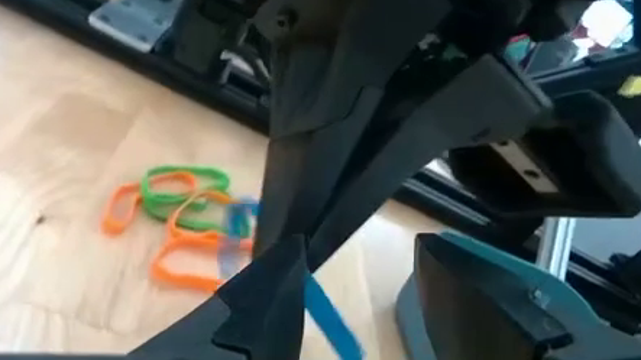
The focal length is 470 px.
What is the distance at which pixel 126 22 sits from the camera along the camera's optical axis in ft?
1.246

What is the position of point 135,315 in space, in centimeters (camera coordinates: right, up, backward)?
(-8.4, -6.2, -21.1)

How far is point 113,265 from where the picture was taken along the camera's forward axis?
22.5 cm

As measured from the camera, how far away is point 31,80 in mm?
297

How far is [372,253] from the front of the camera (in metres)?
0.362

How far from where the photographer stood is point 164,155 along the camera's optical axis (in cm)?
31.6

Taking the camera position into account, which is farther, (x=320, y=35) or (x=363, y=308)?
(x=363, y=308)

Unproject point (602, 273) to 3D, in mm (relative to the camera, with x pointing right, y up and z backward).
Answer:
(350, -117, -583)

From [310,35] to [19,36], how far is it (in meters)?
0.293

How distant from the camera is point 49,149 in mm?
260

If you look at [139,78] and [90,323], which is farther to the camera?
[139,78]

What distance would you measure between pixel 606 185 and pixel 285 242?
0.109 m

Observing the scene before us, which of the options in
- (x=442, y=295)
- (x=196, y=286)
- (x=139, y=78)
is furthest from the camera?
(x=139, y=78)

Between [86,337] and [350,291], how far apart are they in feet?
0.555

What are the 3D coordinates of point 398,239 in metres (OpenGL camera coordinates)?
(0.067, -0.051, -0.404)

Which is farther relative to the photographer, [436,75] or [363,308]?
[363,308]

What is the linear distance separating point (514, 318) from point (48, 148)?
26.8 centimetres

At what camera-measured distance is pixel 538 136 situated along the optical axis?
15.4cm

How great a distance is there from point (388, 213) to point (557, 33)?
1.010 feet

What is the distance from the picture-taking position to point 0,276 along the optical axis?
0.191 m

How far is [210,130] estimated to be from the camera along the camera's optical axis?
0.370 m

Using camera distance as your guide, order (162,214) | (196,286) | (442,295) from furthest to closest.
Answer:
(162,214) → (196,286) → (442,295)

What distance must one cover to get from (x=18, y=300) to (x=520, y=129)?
197 mm
